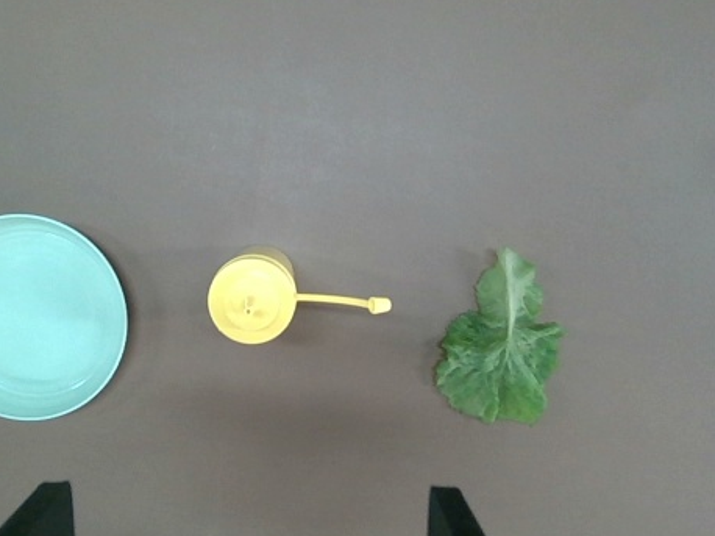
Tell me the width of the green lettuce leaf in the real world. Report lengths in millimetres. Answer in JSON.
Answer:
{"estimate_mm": 107}
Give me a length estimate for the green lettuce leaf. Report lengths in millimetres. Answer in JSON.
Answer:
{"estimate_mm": 162}
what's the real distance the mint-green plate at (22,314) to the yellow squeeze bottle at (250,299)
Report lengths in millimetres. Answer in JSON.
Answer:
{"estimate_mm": 294}
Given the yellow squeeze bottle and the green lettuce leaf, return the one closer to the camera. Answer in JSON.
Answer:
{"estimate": "yellow squeeze bottle"}
